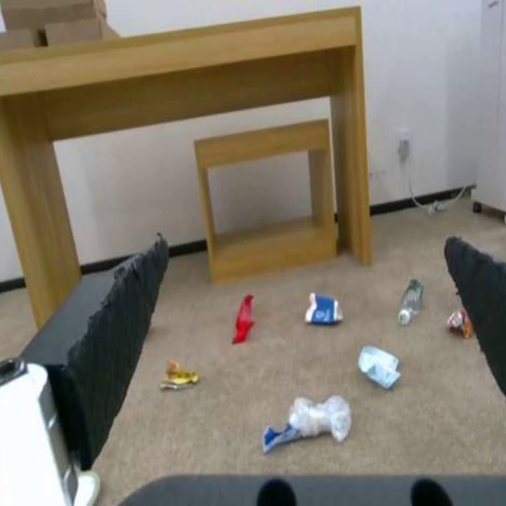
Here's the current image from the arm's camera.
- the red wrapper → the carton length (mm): 269
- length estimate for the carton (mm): 108
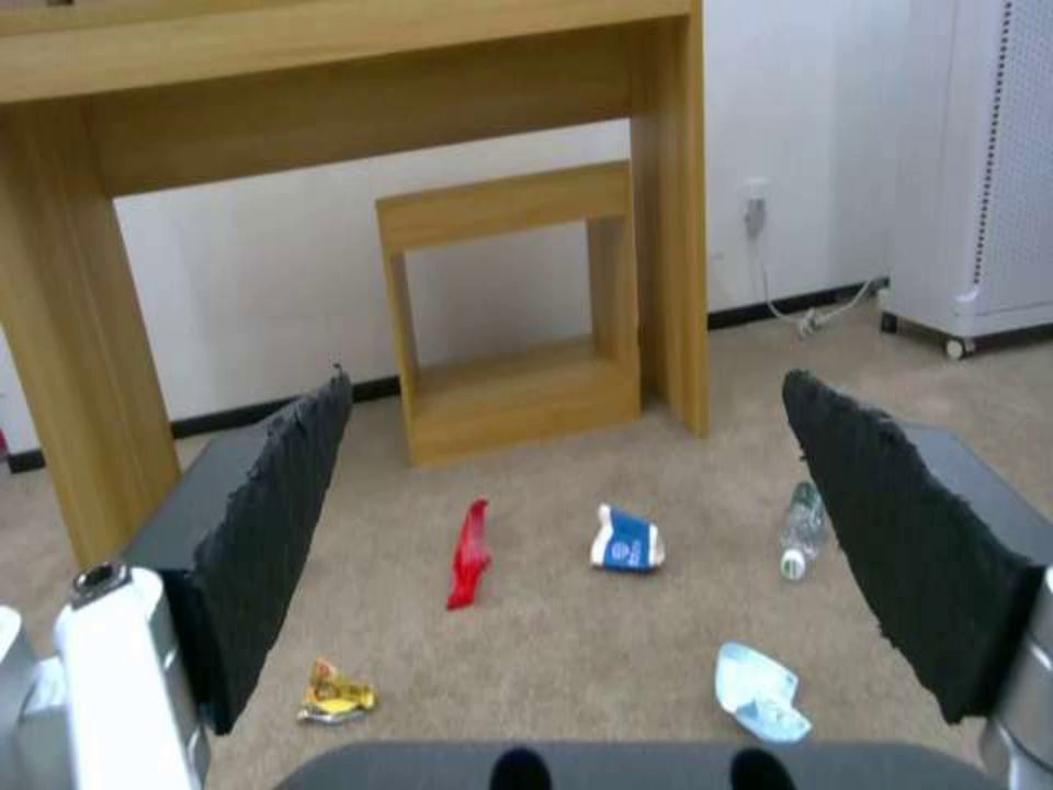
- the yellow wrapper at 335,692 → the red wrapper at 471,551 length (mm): 285
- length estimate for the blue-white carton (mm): 115
